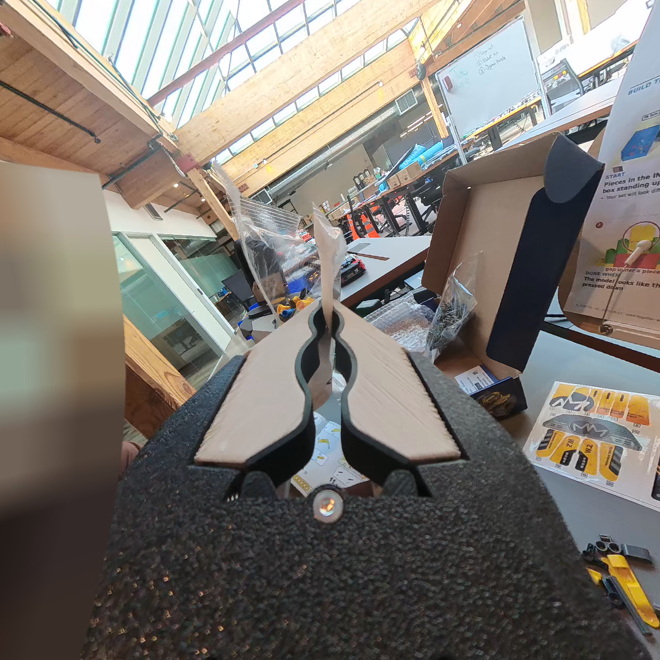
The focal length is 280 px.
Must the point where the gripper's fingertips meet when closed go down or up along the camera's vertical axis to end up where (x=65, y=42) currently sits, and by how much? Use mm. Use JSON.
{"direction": "up", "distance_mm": 2504}

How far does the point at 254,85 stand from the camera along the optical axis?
4322 mm

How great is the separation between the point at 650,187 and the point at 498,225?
158mm

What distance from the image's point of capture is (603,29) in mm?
2942

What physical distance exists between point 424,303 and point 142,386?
0.966m

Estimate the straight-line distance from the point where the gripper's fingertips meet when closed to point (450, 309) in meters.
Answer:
0.372

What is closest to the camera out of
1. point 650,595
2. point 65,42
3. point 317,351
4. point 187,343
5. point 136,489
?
point 136,489

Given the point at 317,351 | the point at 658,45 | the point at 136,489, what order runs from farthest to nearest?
1. the point at 658,45
2. the point at 317,351
3. the point at 136,489

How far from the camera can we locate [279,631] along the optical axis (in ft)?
0.125

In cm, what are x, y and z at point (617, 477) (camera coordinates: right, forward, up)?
(27.0, 26.0, -13.8)

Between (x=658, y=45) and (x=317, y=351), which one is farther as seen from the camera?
(x=658, y=45)

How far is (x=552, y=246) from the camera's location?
0.908ft

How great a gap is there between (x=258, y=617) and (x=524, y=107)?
15.742 feet

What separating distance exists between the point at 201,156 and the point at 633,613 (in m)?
5.751

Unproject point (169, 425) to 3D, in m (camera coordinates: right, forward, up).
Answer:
(-0.041, 0.071, -0.025)

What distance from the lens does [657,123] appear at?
0.854ft

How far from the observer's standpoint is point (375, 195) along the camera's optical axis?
179.21 inches

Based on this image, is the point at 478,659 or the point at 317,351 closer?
the point at 478,659

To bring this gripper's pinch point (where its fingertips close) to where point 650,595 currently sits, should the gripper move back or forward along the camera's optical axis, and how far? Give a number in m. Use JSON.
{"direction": "forward", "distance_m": 0.045}

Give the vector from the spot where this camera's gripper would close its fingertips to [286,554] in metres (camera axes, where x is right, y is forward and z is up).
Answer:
(-0.007, -0.107, -0.051)

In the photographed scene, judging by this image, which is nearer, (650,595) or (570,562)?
(570,562)

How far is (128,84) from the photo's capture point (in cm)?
364.0

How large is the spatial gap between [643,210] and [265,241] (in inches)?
14.65

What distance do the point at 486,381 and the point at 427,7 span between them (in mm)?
7097

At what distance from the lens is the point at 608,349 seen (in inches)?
14.44

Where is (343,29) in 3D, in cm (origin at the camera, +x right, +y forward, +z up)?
(21.0, 428.3, 465.0)

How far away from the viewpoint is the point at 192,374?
4.578 meters
